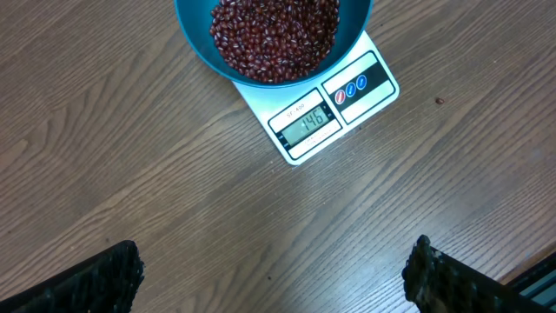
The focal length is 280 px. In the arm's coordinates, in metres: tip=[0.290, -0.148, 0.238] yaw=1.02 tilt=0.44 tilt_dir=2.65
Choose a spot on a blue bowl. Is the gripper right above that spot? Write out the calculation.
Blue bowl: at (197, 39)
Going straight down, the gripper lands at: (284, 182)
Offset right in the picture ≈ -0.079 m
Offset up in the picture ≈ 0.138 m
Picture right, in the arm's axes = (cos(yaw), sin(yaw)) = (cos(1.02), sin(1.02)) = (0.523, 0.852)
Picture up, in the arm's axes = (-sin(yaw), cos(yaw)) = (-0.852, 0.523)
Move = offset right × picture right + offset up × picture up = -0.079 × (0.523, 0.852) + 0.138 × (-0.852, 0.523) = (-0.159, 0.005) m
Target = tip + move = (0.290, -0.148) + (-0.159, 0.005) = (0.131, -0.143) m
Length of the move = √((-0.159)² + 0.005²) = 0.159 m
Lined up (within 0.02 m)? 0.159 ≥ 0.02, so no
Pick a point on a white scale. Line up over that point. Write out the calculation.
White scale: at (307, 113)
Going straight down, the gripper lands at: (284, 182)
Offset right in the picture ≈ 0.027 m
Offset up in the picture ≈ 0.081 m
Picture right, in the arm's axes = (cos(yaw), sin(yaw)) = (cos(1.02), sin(1.02)) = (0.523, 0.852)
Picture up, in the arm's axes = (-sin(yaw), cos(yaw)) = (-0.852, 0.523)
Move = offset right × picture right + offset up × picture up = 0.027 × (0.523, 0.852) + 0.081 × (-0.852, 0.523) = (-0.055, 0.065) m
Target = tip + move = (0.290, -0.148) + (-0.055, 0.065) = (0.235, -0.083) m
Length of the move = √((-0.055)² + 0.065²) = 0.085 m
Lined up to begin with (within 0.02 m)? 0.085 ≥ 0.02, so no
